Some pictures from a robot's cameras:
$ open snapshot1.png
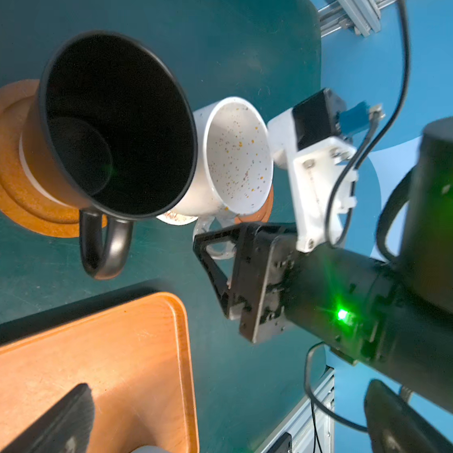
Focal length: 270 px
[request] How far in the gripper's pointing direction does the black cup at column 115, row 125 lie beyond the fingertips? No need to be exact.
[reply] About 167 millimeters.
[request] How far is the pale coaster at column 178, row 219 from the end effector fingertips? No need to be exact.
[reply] It's 216 millimeters.
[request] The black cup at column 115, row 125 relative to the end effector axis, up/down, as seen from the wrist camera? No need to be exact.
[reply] Just 65 millimeters up.
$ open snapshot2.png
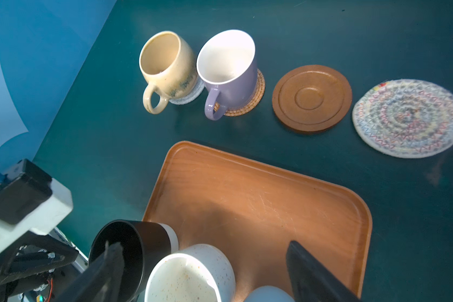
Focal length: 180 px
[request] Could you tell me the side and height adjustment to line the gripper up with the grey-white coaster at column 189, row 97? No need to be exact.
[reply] That's 18 millimeters left and 8 millimeters up.
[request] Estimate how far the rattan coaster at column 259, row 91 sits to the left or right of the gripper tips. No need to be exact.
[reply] Looks like 110 millimeters right.
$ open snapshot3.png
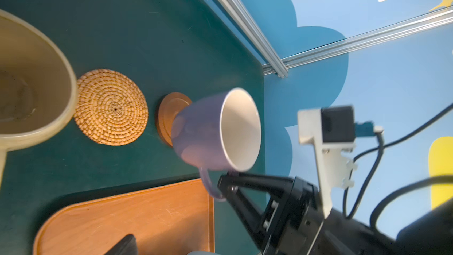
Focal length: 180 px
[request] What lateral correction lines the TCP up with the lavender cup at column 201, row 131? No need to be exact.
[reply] That's 24 millimeters left.
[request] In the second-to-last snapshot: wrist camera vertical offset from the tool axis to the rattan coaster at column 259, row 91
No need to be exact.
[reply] 27 millimeters up.
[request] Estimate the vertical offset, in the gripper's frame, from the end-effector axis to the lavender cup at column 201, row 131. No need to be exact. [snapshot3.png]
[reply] Go 8 millimeters up.
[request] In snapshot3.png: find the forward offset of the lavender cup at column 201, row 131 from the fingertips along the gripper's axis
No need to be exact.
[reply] Approximately 105 millimeters.
